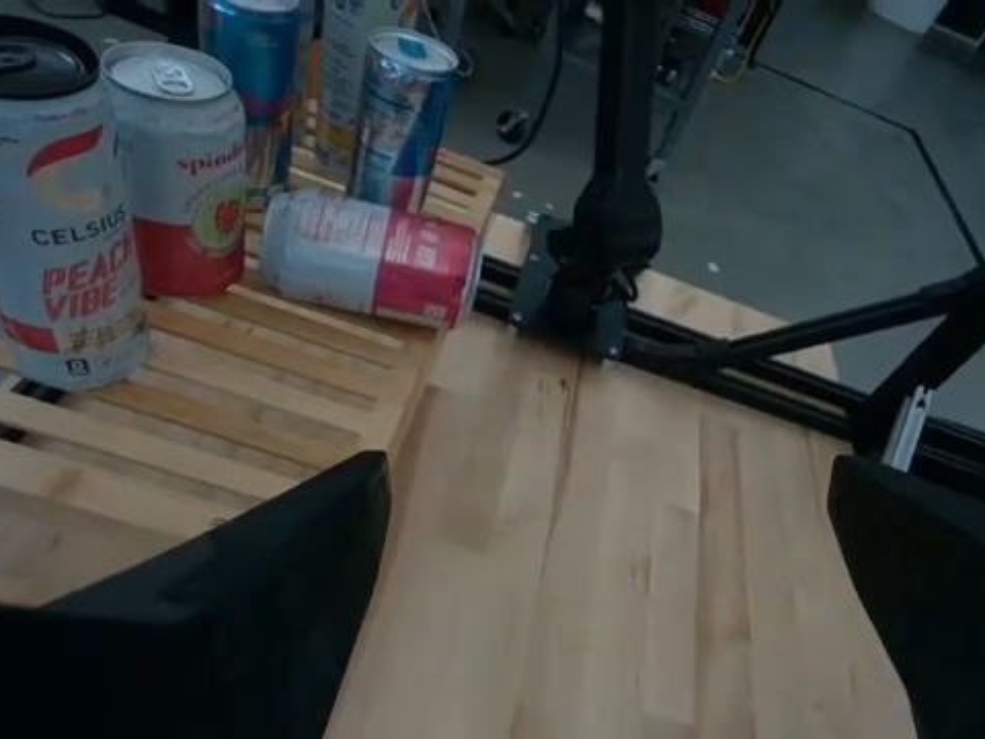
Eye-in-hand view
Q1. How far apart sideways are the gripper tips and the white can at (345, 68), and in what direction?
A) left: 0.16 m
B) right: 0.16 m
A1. A) left: 0.16 m

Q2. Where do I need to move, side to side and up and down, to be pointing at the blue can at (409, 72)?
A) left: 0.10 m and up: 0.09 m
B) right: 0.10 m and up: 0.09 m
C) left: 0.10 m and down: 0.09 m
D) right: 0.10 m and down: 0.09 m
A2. A) left: 0.10 m and up: 0.09 m

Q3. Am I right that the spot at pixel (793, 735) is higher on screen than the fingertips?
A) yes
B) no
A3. B) no

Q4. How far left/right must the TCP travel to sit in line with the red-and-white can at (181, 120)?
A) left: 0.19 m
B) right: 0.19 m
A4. A) left: 0.19 m

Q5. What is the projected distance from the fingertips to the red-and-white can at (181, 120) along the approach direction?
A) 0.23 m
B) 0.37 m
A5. A) 0.23 m

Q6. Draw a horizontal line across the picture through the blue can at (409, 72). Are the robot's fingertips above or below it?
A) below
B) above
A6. A) below

